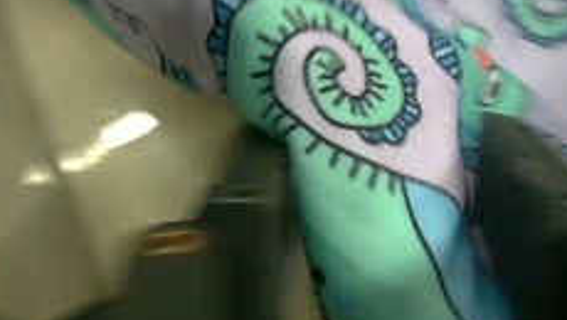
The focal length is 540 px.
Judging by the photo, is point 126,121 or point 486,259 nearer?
point 486,259

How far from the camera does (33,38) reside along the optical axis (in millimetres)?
168

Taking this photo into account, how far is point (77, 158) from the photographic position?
0.532 ft

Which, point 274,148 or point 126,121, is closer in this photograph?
point 274,148

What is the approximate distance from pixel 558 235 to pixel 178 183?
0.377 feet

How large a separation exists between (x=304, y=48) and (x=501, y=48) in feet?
0.295

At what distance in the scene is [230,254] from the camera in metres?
0.073

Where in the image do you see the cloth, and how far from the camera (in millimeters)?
(343, 75), 86 millimeters

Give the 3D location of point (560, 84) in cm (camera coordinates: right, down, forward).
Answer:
(7.9, -2.1, 14.5)

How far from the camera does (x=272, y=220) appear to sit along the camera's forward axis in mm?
72

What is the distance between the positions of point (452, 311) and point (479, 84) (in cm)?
7.3

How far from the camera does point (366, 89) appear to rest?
0.086m

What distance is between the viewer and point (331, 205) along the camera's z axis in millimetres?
81

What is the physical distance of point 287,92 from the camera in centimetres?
8.3

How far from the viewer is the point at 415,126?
8.6 cm

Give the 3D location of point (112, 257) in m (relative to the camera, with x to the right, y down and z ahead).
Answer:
(-0.047, 0.027, 0.155)

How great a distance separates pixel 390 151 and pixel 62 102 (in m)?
0.117

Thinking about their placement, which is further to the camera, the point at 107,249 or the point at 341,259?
the point at 107,249
